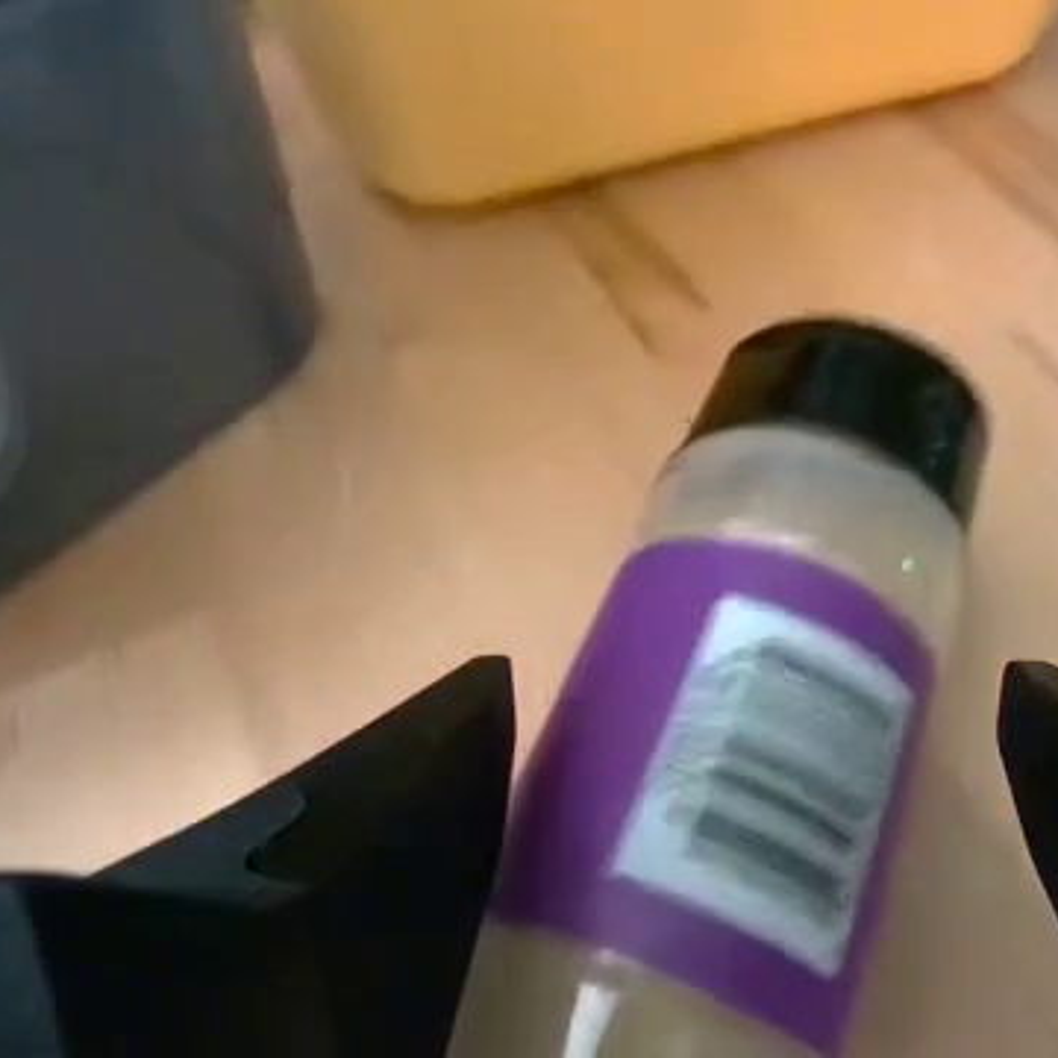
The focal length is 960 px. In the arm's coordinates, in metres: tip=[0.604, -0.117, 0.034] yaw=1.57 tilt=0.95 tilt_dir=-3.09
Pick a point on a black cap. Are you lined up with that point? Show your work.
Black cap: at (836, 377)
Going straight down, the gripper lands at: (740, 705)
Gap right in the picture ~ 0.015 m
Gap up in the picture ~ 0.043 m
Picture right, in the arm's axes = (cos(yaw), sin(yaw)) = (cos(1.57), sin(1.57)) = (0.001, 1.000)
Picture up, in the arm's axes = (-sin(yaw), cos(yaw)) = (-1.000, 0.001)
Move = gap right * picture right + gap up * picture up = 0.015 * (0.001, 1.000) + 0.043 * (-1.000, 0.001) = (-0.043, 0.015) m
Target = tip + move = (0.604, -0.117) + (-0.043, 0.015) = (0.561, -0.102) m
Distance to move = sqrt((-0.043)**2 + 0.015**2) = 0.046 m
Lined up (within 0.02 m)? 0.046 >= 0.02, so no
